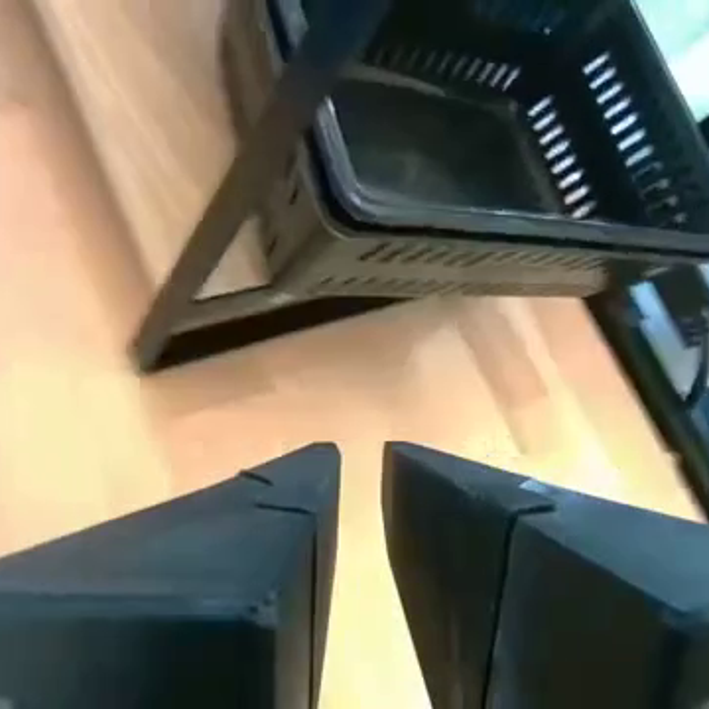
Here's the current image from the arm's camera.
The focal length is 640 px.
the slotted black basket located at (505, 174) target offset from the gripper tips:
right: 69 millimetres; up: 40 millimetres; forward: 167 millimetres
